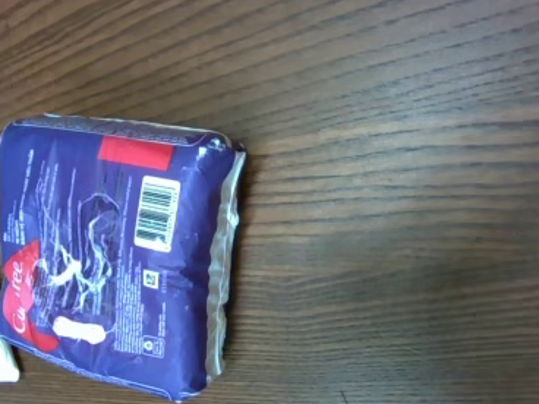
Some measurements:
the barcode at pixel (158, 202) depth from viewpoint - 9 in
